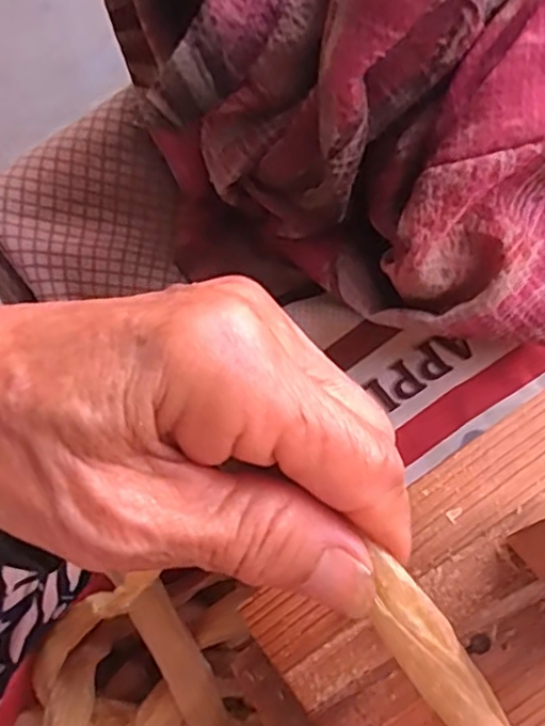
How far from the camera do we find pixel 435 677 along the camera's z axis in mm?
134

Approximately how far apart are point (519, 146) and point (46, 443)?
0.161m

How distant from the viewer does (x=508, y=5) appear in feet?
0.705

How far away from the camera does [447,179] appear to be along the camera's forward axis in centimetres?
21.1

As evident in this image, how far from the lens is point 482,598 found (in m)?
0.190

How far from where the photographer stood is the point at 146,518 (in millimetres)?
126

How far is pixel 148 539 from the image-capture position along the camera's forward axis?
0.417 feet

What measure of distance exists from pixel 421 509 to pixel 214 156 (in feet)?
0.462

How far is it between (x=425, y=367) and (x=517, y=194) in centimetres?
7.0

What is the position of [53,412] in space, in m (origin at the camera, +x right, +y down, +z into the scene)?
(-0.039, 0.010, 0.124)

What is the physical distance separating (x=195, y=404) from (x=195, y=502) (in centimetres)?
2.2

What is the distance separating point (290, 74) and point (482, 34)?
5.9 centimetres

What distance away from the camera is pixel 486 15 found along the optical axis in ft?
0.715

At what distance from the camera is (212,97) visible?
225mm

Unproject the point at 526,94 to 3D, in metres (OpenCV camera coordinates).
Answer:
(0.074, -0.075, 0.206)

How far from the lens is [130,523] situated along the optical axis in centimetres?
12.5

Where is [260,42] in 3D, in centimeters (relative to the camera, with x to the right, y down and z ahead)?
(-0.2, -9.2, 22.0)

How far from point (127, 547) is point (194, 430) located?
0.025 m
